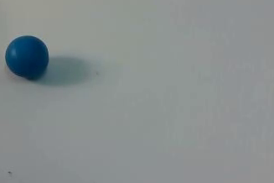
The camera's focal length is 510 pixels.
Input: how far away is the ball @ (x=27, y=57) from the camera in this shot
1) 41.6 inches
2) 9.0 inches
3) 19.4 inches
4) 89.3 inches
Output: 3)
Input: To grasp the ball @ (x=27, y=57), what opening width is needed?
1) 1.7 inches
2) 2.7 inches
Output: 1)
